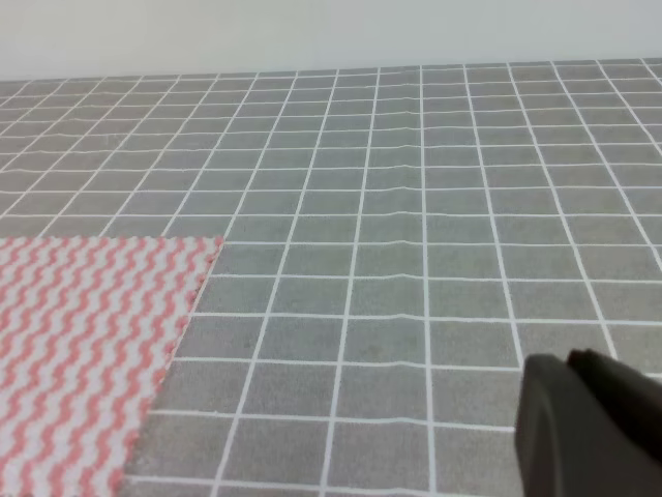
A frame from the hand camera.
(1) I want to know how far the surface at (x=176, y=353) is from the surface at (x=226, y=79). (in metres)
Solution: My estimate is 0.445 m.
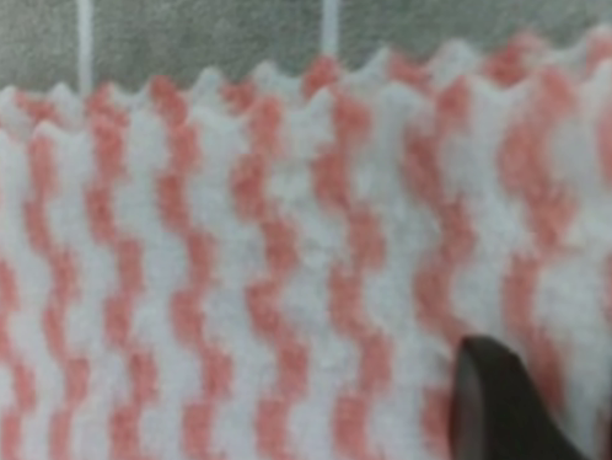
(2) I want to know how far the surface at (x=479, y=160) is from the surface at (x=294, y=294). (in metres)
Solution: My estimate is 0.041 m.
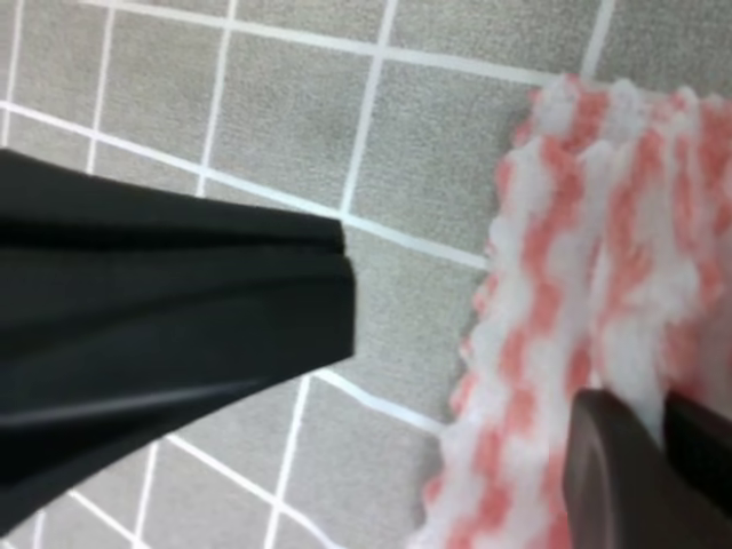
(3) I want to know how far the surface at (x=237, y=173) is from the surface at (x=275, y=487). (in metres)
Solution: My estimate is 0.082 m.
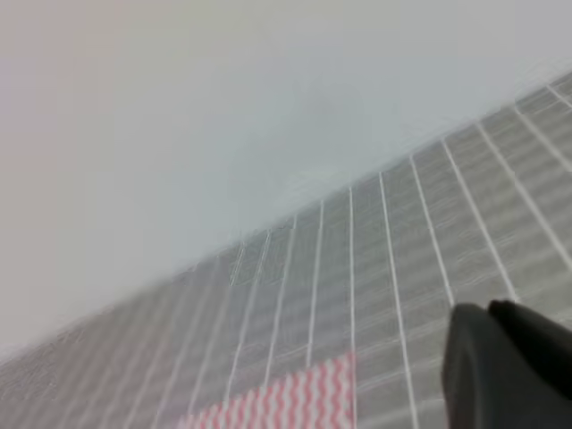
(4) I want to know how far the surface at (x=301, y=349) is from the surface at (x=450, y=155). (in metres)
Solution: My estimate is 0.311 m.
